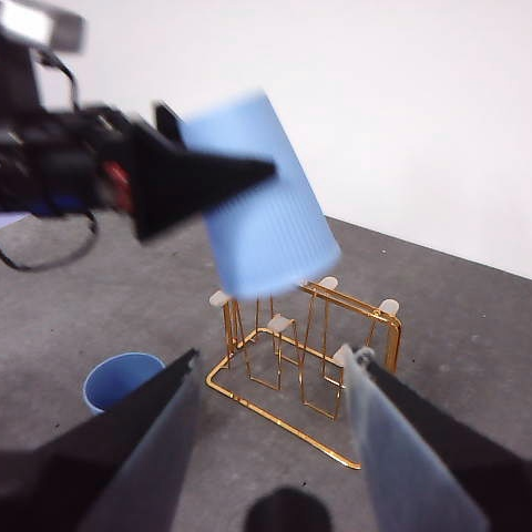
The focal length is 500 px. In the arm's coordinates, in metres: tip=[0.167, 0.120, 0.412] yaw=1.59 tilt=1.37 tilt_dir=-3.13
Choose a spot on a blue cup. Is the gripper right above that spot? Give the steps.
Blue cup: pixel (261, 206)
Spot straight below the gripper: below the image
Error right in the image ~ -0.011 m
Error up in the image ~ 0.180 m
Image right, in the arm's axes = (cos(yaw), sin(yaw)) = (cos(1.59), sin(1.59)) = (-0.019, 1.000)
Image up, in the arm's axes = (-sin(yaw), cos(yaw)) = (-1.000, -0.019)
Move = error right * image right + error up * image up = -0.011 * (-0.019, 1.000) + 0.180 * (-1.000, -0.019) = (-0.180, -0.014) m
Target = tip + move = (0.167, 0.120) + (-0.180, -0.014) = (-0.013, 0.106) m
Length of the move = sqrt((-0.180)**2 + (-0.014)**2) = 0.181 m
Lined up (within 0.02 m)? 0.181 >= 0.02, so no
